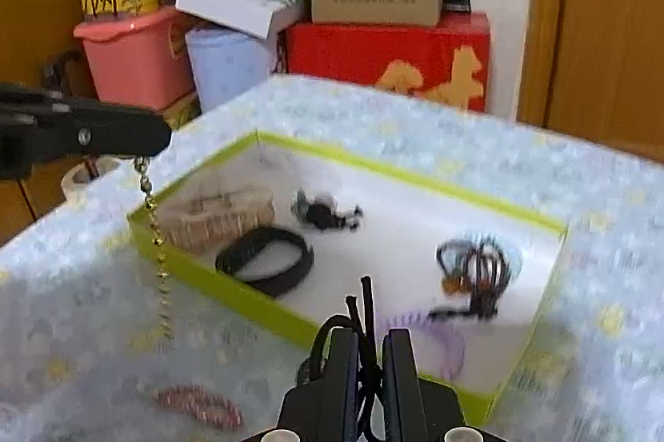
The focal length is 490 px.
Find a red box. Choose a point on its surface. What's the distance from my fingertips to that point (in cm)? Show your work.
Where the fingertips would meet: pixel (370, 355), depth ≈ 12.9 cm
Red box: pixel (441, 65), depth ≈ 90.1 cm
Forward = object depth − fingertip depth = 90.1 − 12.9 = 77.2 cm
Right of the fingertips ≈ 14.2 cm
Down from the fingertips ≈ -33.3 cm
Straight-line distance = √(forward² + right² + down²) = √(77.2² + 14.2² + (-33.3)²) = 85.3 cm
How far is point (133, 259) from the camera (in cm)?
34.1
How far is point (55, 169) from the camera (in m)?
0.897
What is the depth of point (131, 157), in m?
0.170
